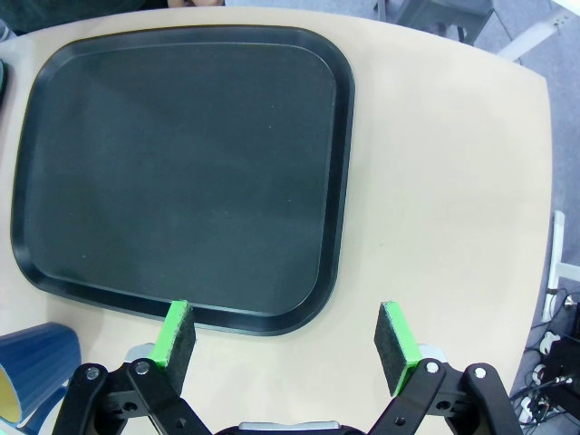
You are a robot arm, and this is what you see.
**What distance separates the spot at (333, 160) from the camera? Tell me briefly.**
Looks like 27 centimetres.

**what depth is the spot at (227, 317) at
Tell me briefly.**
Close to 28 centimetres.

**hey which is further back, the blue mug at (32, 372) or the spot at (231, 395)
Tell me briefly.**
I think the spot at (231, 395).

